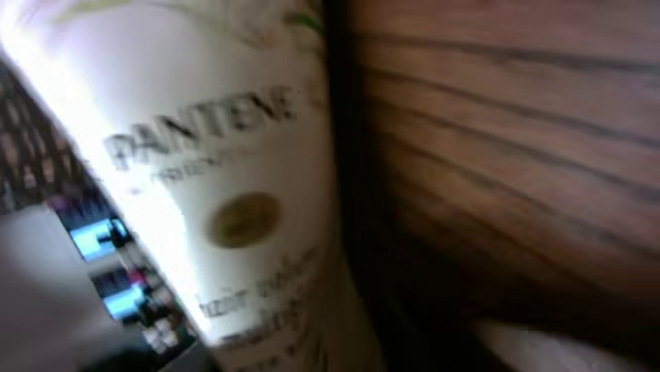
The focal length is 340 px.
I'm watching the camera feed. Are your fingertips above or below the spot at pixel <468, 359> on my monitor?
above
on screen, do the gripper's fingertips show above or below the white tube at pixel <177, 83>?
below
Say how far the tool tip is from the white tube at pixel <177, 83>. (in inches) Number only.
2.7
